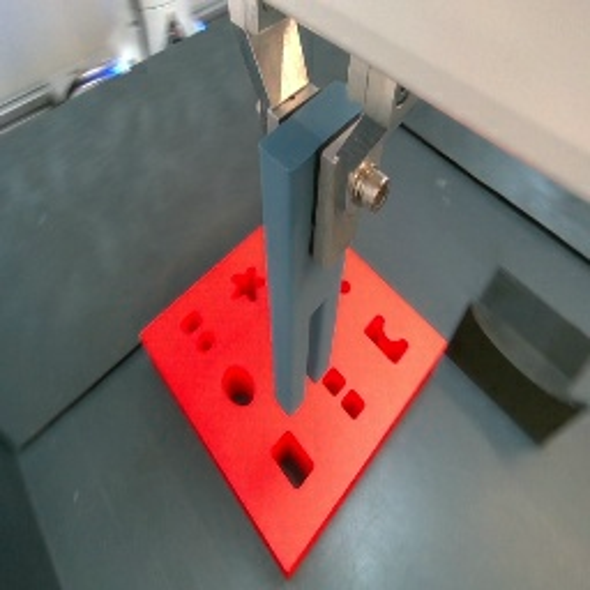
Operator: At what distance from the camera does point (169, 436) appear? Tell me briefly.
Robot: The z-distance from the camera to point (169, 436) is 0.38 m.
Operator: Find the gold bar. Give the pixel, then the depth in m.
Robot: I can't tell, because I don't see any gold bar.
Operator: Point to the large red block, then give the depth in m.
Robot: (346, 452), 0.32 m
Operator: How much distance separates the camera from point (28, 86)? Tell me briefly.
Robot: The range from the camera to point (28, 86) is 0.69 m.
Operator: At what distance from the camera does the long blue-grey bar near (293, 268) appear? Use a full sentence.
Robot: The long blue-grey bar near (293, 268) lies at roughly 0.15 m from the camera.
